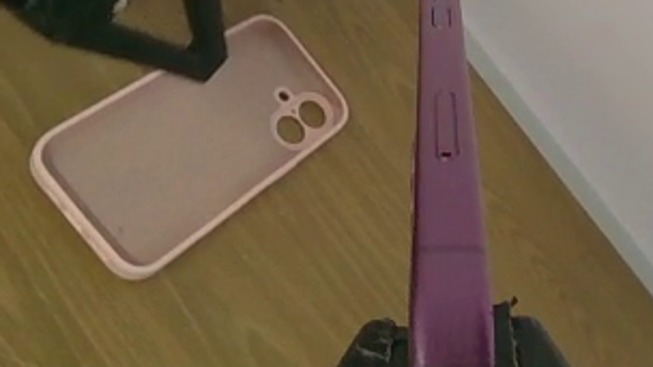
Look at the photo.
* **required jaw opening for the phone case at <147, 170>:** 8 centimeters
